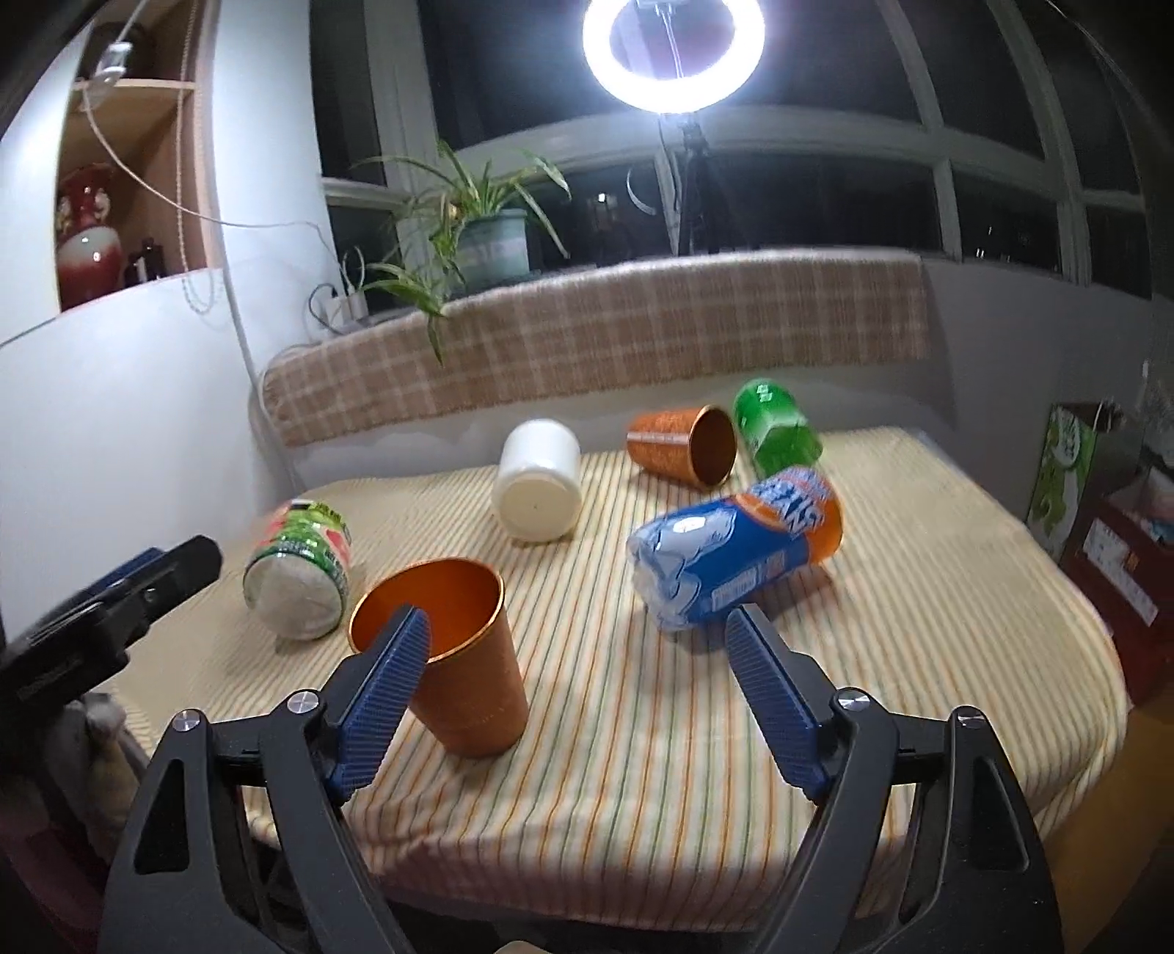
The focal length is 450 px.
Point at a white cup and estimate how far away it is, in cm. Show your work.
Pixel: (536, 488)
Edges: (495, 480), (579, 480)
Apparent size = 579 − 495 = 84 px
Real size ≈ 6.3 cm
Distance from the camera = focal length × real size ÷ apparent size = 450 × 6.3 ÷ 84 = 33.8 cm
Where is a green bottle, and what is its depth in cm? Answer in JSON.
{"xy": [780, 439], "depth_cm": 34.8}
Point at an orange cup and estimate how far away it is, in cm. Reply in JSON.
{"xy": [470, 697], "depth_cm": 16.7}
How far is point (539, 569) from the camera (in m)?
0.330
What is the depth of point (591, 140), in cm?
95.5
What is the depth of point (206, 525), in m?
0.480
